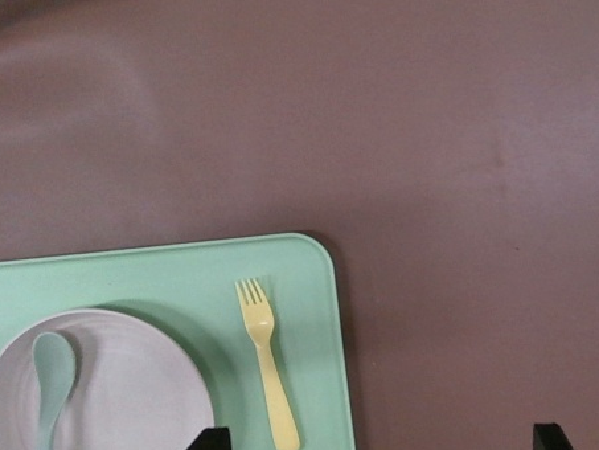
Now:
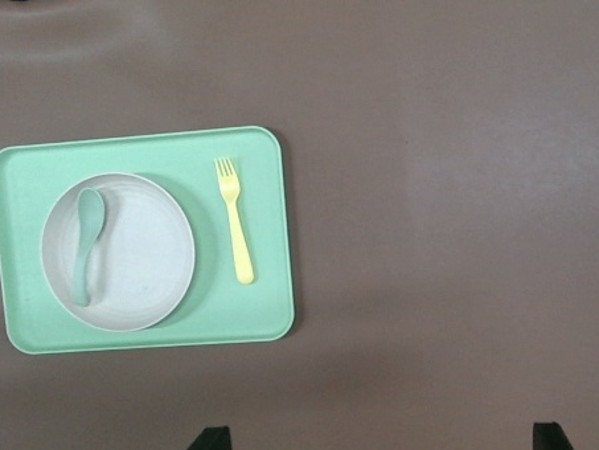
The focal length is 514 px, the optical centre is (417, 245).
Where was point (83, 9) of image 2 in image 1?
[24, 61]
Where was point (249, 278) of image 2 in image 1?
[292, 446]
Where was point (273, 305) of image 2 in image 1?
out of view
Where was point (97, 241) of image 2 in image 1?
[67, 401]
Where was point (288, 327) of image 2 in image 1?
out of view
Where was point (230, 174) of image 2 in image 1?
[259, 301]
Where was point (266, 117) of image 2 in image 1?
[308, 216]
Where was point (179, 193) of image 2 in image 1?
[184, 330]
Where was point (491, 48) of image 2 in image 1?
out of view
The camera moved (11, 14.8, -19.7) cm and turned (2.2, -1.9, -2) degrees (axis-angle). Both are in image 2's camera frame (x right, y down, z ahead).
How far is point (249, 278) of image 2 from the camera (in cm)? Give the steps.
Same point in image 1: (292, 446)
Lens distortion: small
Without the rotation = (292, 446) rotated by (-2.2, 1.9, 2) degrees = (301, 463)
Disparity in y = 463 - 278 = 185 px
Pixels from centre = 463 - 245 = 218 px
Depth = (focal length × move down - pixels from centre × move ahead) / disparity = (514 × 14.8 - 218 × (-19.7)) / 185 = (7607.2 - (-4294.6)) / 185 = 11901.8 / 185 = 64.3 cm
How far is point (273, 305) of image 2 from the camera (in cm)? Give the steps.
Same point in image 1: out of view, so can't triangulate
Estimated depth ≈ 64.0 cm
